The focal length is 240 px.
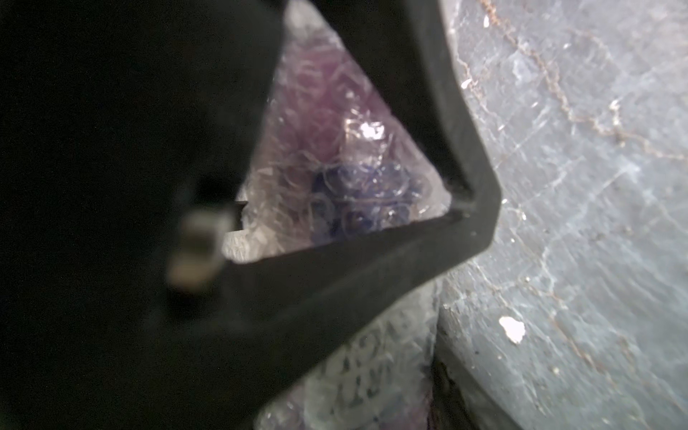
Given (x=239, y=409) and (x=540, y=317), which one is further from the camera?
(x=540, y=317)

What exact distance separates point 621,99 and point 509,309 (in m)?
0.067

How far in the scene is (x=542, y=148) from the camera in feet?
0.258

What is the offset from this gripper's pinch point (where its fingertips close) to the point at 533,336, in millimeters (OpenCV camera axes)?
(63, -10, -16)

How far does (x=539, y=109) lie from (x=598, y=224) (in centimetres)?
3.7

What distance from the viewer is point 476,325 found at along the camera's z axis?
3.50 inches

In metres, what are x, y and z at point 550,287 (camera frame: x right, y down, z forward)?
(0.067, 0.024, 0.077)

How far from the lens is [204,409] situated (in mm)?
33

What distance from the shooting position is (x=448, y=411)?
65 mm

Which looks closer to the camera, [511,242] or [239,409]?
[239,409]

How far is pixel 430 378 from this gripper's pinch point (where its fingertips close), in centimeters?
3.4

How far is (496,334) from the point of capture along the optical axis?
0.085 m

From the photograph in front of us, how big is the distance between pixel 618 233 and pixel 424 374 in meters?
0.069

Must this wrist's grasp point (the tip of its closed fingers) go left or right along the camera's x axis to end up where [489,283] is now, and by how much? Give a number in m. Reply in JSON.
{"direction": "right", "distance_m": 0.053}

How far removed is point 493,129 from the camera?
0.086 metres

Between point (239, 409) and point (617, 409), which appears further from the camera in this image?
point (617, 409)

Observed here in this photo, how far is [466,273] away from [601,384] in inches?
1.72

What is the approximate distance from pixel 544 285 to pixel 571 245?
0.046 feet

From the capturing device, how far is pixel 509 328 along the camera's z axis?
0.083 m

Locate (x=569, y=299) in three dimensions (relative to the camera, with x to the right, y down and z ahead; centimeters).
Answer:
(7.0, 2.7, 7.5)

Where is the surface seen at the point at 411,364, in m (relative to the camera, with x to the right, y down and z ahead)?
(0.022, 0.047, 0.076)

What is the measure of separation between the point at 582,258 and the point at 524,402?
0.049 metres

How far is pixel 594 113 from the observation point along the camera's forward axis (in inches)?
2.82

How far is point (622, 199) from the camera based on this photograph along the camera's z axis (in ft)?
0.224
